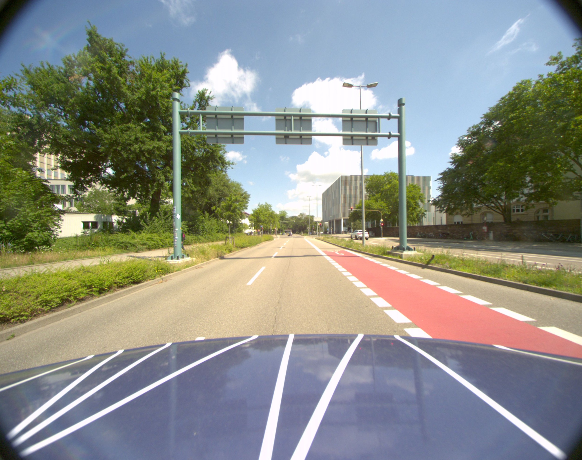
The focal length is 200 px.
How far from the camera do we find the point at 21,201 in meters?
10.3

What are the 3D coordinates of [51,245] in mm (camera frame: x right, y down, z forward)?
(-13898, 783, 11784)

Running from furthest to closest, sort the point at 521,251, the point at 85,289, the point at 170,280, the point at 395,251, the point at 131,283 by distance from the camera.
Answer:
the point at 521,251
the point at 395,251
the point at 170,280
the point at 131,283
the point at 85,289

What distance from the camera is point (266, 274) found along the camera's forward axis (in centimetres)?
800

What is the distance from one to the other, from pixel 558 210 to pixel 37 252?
49283 mm

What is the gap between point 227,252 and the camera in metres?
14.9

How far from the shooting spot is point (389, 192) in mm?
48117

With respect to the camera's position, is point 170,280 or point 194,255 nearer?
point 170,280

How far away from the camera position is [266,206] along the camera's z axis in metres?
78.8

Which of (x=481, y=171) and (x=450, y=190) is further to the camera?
(x=450, y=190)

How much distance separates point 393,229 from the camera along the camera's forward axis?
4546 cm

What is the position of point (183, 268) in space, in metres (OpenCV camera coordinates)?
(-4.48, 1.48, 8.46)

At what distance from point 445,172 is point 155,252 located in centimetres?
3453

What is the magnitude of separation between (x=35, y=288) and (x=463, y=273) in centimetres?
1094

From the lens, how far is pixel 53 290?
416 centimetres

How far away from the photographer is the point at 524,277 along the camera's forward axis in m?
5.15

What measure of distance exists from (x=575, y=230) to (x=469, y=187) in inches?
352

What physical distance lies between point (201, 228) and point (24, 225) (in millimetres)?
13134

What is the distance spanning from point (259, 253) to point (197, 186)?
477 inches

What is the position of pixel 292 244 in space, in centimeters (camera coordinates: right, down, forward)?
(8, 147, 2457)

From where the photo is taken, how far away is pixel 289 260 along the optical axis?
37.3ft

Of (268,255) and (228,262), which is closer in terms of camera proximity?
(228,262)

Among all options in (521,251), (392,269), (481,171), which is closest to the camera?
(392,269)
